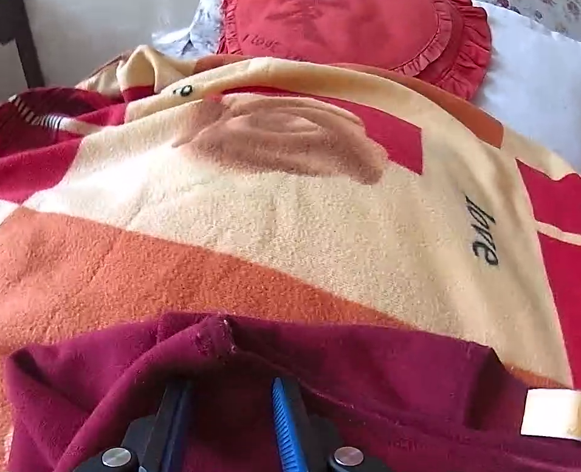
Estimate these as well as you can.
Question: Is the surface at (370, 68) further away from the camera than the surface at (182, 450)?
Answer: Yes

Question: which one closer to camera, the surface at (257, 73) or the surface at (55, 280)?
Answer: The surface at (55, 280)

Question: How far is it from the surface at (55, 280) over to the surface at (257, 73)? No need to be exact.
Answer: 206 millimeters

